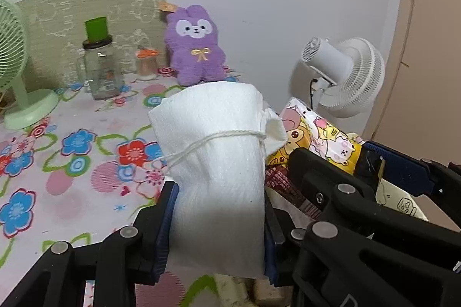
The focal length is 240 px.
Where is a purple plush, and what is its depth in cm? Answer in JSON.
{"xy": [191, 36], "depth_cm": 53.4}
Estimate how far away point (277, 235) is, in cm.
7.0
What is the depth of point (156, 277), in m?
0.063
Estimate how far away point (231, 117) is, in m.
0.093
